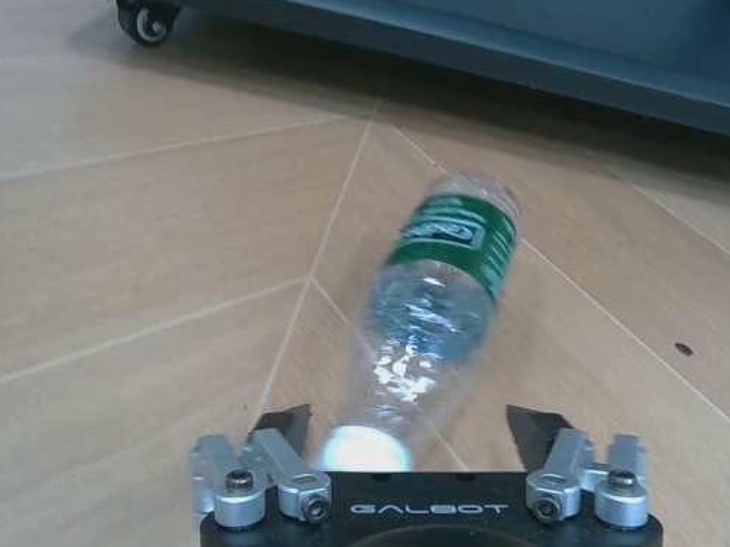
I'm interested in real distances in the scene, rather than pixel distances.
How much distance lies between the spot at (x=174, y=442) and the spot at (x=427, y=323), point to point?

Approximately 11.3 cm.

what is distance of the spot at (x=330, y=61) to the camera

Approximately 51.4 cm.

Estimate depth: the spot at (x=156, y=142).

Approximately 37.8 cm.

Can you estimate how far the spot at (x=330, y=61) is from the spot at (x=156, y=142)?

Approximately 20.0 cm.

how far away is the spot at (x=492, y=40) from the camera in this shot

Approximately 37.7 cm.

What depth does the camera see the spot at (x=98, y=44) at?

Approximately 46.6 cm.

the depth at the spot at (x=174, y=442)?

Approximately 22.8 cm.

